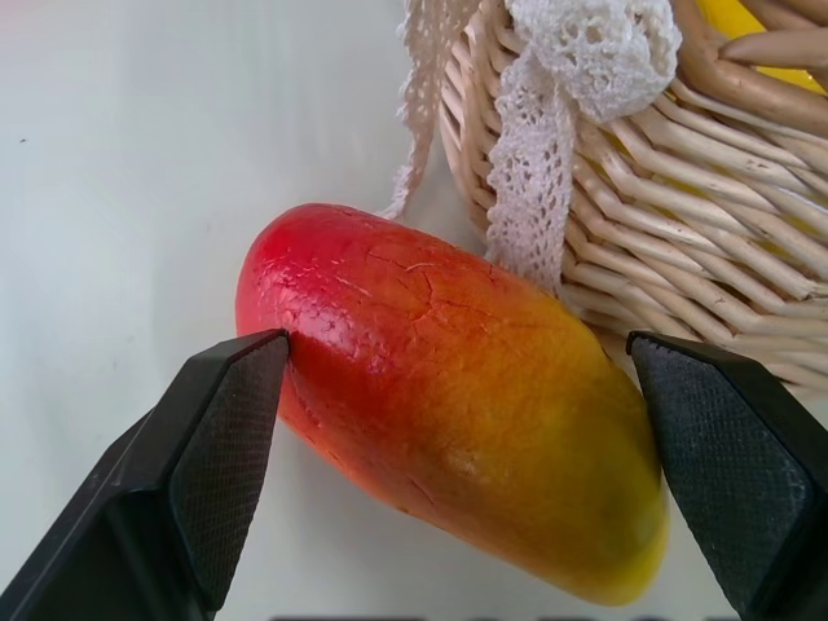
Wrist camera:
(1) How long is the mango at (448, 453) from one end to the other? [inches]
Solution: Estimated 3.7 in.
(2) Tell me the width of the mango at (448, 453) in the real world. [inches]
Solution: The mango at (448, 453): about 1.9 in.
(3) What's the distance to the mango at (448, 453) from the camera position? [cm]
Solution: About 8.3 cm.
